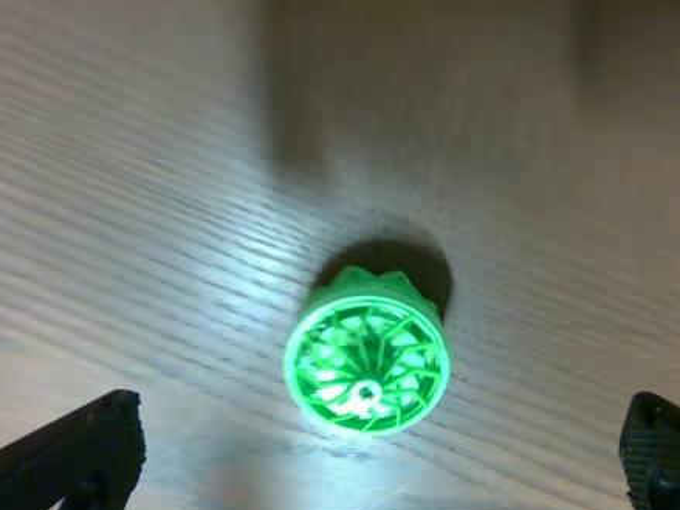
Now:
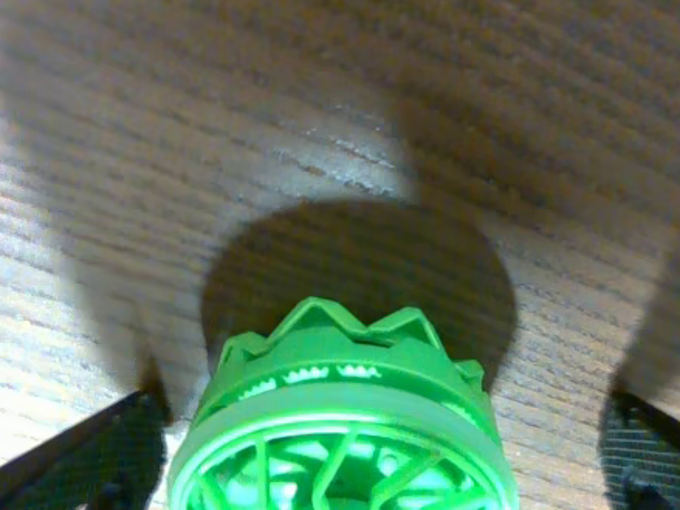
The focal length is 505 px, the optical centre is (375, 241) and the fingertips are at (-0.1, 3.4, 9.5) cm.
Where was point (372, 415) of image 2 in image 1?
[382, 297]
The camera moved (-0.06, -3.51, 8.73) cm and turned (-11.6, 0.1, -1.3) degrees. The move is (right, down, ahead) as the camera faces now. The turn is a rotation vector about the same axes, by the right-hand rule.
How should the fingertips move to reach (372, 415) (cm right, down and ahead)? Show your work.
In image 1: (382, 297)
Lens distortion: small
With the camera's turn undone = (382, 297) rotated by (11.6, -0.1, 1.3) degrees = (381, 195)
Parallax in y = 195 - 415 = -220 px
Pixels from centre = 195 - 241 = -46 px
Depth = (focal length * move down - pixels from centre * move ahead) / parallax = (505 * (-3.51) - (-46) * 8.73) / (-220) = (-1772.55 - (-401.58)) / (-220) = -1370.97 / (-220) = 6.2 cm
Right of the camera = (x - centre x) * depth / focal length = (372 - 375) * 6.2 / 505 = 0.0 cm
Down from the camera = (y - centre y) * depth / focal length = (415 - 241) * 6.2 / 505 = 2.1 cm
Offset = (right, down, depth) - fingertips = (0.0, 2.1, 6.2) - (-0.1, 3.4, 9.5) = (0.1, -1.3, -3.3) cm
Would closing now pinch that exact spot? no
